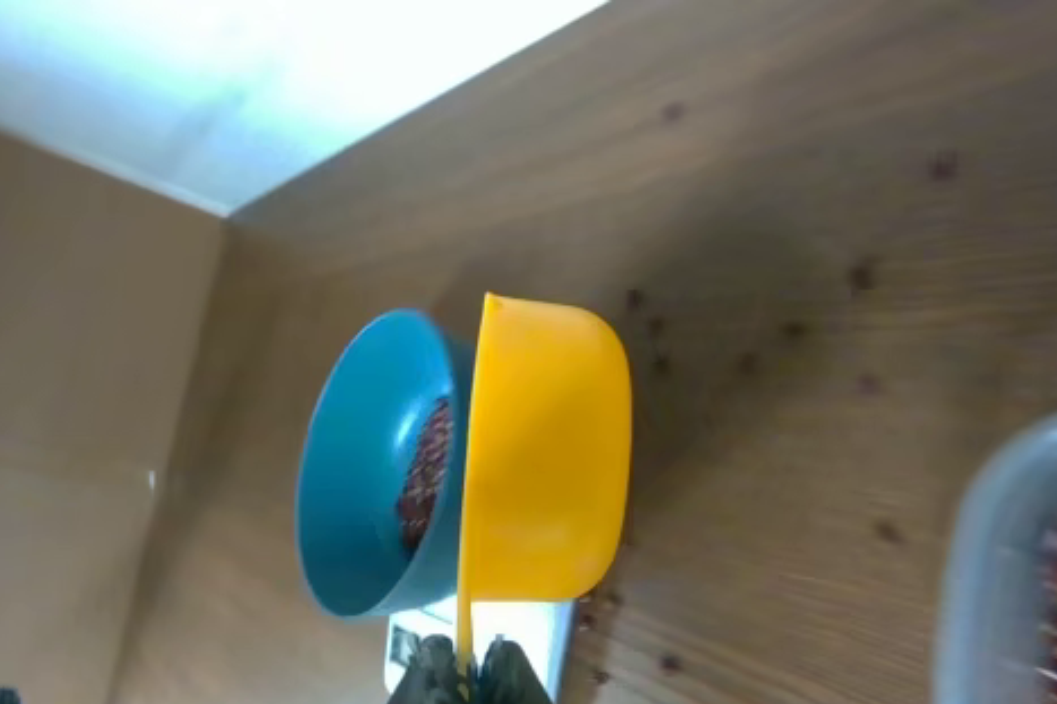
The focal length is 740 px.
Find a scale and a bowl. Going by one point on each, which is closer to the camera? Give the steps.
Scale: at (537, 623), depth ≈ 38.3 cm
Bowl: at (406, 370), depth ≈ 45.2 cm
Comparison: 38.3 < 45.2
Closer to the camera: scale
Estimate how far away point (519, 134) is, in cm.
54.8
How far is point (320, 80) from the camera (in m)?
0.69
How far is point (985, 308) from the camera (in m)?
0.27
